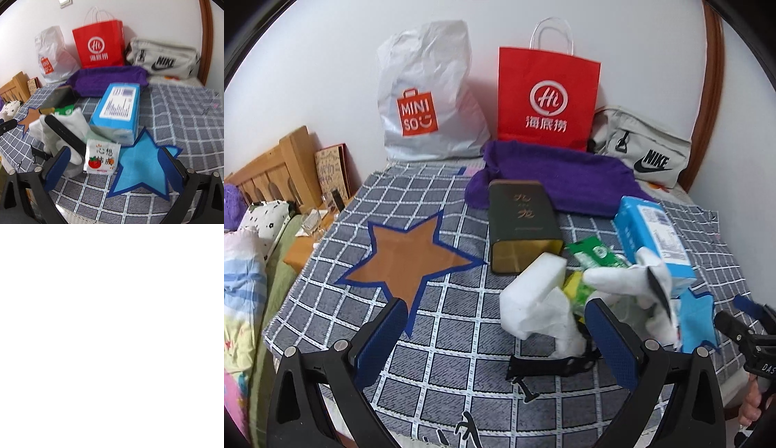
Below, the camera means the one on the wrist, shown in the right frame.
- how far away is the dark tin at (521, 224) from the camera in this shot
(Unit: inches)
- Approx. 9.0 inches
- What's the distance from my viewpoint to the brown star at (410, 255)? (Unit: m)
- Approx. 0.267 meters
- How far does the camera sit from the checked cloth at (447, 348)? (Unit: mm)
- Approx. 190 millimeters
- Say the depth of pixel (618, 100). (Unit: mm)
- Approx. 450 millimeters
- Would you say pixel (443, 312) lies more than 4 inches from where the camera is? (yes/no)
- Yes
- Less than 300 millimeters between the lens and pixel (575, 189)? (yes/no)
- No
